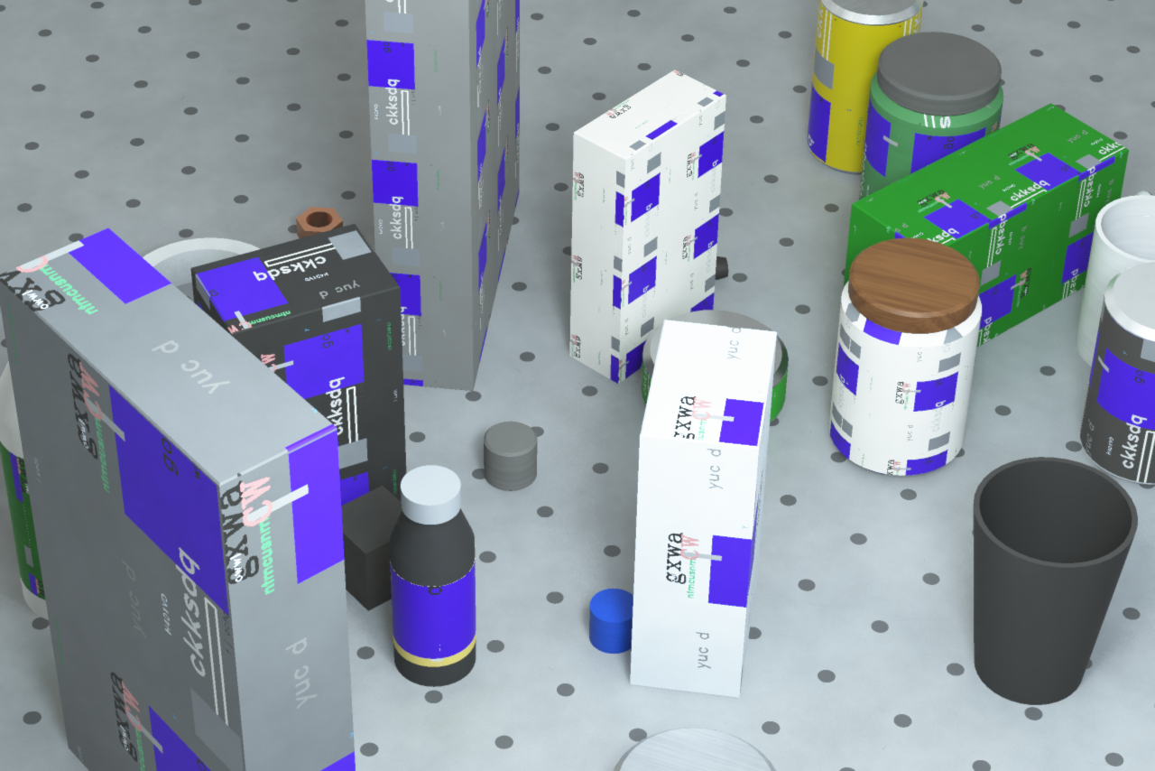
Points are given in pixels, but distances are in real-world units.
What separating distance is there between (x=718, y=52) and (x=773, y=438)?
16.10 inches

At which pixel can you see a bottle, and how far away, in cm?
(433, 580), 136.8 cm

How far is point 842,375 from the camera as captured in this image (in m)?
1.526

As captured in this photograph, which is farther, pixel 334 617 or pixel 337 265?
pixel 337 265

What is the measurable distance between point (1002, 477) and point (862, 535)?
5.49 inches

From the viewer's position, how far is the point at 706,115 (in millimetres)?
1547

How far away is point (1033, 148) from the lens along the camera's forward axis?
1.635m

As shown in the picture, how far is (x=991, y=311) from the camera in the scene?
1.629 metres

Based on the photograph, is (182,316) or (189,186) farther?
(189,186)

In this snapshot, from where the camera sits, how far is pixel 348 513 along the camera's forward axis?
1.456 m

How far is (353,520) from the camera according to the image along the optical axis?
1.452m

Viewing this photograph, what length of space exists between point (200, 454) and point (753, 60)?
868mm

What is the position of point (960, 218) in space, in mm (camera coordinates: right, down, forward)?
(223, -97, 1578)

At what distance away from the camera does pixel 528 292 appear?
1.676m

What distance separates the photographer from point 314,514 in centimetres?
113.0

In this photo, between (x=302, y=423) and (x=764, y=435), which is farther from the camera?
(x=764, y=435)

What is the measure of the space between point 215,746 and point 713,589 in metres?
0.285

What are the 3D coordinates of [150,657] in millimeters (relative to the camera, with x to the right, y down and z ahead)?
(-194, 123, 1228)
